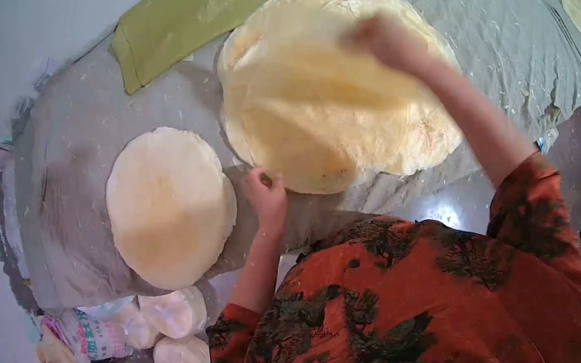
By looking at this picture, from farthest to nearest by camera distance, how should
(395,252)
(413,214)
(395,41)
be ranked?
(413,214)
(395,252)
(395,41)

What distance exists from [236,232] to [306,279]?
268mm

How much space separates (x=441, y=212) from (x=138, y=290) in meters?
1.392

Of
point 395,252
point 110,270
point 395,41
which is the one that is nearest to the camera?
point 395,41

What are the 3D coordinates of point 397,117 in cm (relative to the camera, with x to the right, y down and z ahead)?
(22.4, -13.4, 48.6)

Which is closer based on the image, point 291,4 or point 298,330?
point 298,330

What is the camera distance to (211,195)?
0.531 metres

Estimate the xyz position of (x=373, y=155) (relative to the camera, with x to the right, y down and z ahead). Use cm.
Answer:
(17.5, -5.6, 51.3)

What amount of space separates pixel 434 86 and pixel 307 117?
1.043 ft

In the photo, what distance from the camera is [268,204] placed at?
42.5 cm

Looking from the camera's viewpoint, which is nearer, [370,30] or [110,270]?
[370,30]

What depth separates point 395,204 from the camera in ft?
1.736

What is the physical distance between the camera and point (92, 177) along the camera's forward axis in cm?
60.1

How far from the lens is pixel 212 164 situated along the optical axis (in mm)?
542

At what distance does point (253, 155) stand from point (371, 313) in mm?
415

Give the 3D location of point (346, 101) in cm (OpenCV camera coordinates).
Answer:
(11.7, -17.0, 51.0)

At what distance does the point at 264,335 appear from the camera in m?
0.248

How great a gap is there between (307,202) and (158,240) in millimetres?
365

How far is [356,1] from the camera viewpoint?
1.726 feet

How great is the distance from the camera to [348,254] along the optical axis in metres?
0.292

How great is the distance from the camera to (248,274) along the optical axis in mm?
405

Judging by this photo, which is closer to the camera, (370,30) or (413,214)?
(370,30)

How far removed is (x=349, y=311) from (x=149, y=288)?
0.553m
